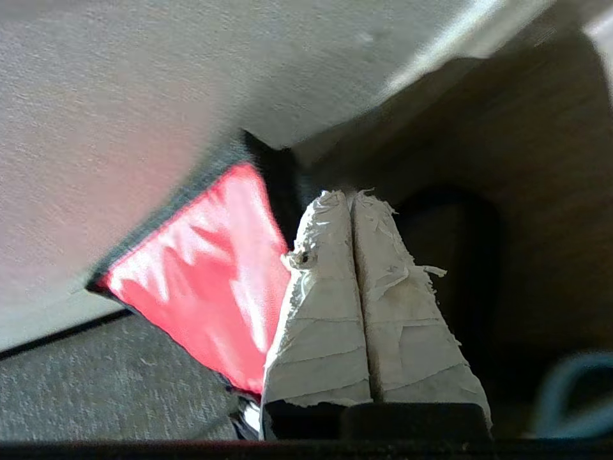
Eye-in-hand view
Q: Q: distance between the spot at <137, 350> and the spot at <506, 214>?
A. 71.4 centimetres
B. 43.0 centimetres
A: A
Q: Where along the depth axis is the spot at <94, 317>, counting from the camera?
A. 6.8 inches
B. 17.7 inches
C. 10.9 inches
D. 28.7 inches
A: D
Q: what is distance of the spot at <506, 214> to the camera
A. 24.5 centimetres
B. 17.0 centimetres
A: A
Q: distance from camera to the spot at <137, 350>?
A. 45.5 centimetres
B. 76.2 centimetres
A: B
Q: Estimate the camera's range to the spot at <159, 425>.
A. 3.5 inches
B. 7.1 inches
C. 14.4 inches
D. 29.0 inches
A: D
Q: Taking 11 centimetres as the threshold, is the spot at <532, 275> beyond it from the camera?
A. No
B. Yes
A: B
